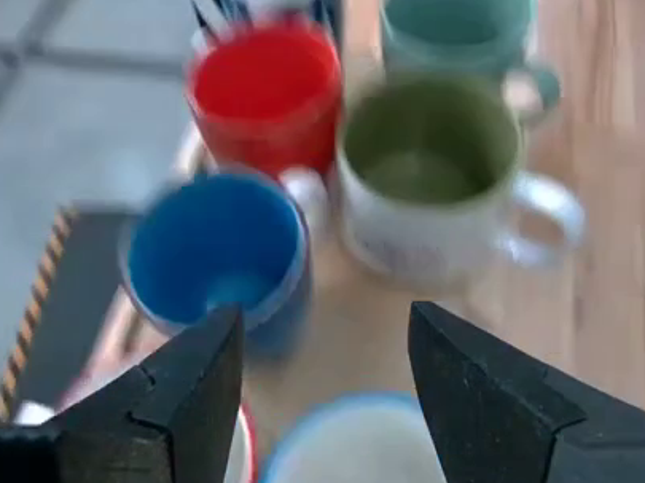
In the camera's view, which direction should the gripper travel to reach the white mug at (x=437, y=180), left or right?
A. left
B. right
B
Sweeping the gripper from the image's right edge toward its left edge, which object does it meet first, the blue mug at (x=214, y=247) or the white mug at (x=437, y=180)?
A. the white mug
B. the blue mug
A
